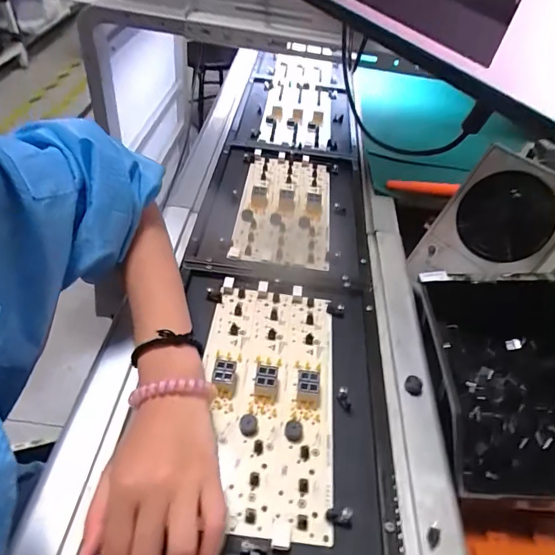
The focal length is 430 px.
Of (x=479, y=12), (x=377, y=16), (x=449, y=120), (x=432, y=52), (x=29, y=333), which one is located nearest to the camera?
(x=29, y=333)

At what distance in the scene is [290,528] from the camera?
1.105ft

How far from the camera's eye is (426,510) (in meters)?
0.350

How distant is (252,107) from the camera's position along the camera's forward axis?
831 mm

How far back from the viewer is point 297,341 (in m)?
0.469

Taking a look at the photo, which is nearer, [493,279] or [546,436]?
[546,436]

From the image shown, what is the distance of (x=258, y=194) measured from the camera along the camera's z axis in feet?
2.121

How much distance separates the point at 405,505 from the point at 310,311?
219mm

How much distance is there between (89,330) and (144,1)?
0.786m

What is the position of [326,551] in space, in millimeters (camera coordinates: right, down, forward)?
(37, 207, 327)

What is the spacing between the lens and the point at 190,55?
1547 millimetres

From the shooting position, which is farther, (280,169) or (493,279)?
(280,169)

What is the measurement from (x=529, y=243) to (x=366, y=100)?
0.556 metres

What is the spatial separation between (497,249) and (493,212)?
4.9 cm

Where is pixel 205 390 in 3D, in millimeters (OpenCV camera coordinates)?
(-57, 89, 342)

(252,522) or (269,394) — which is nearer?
(252,522)

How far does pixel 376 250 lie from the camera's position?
613mm

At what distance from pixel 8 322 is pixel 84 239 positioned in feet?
0.311

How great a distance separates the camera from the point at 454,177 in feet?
2.573

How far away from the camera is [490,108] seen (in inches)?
18.95

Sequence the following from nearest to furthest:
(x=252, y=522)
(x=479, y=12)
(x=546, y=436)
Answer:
(x=252, y=522) < (x=546, y=436) < (x=479, y=12)

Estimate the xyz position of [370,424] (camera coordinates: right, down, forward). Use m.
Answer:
(0.087, 0.138, 0.404)

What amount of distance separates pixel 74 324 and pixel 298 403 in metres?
0.901
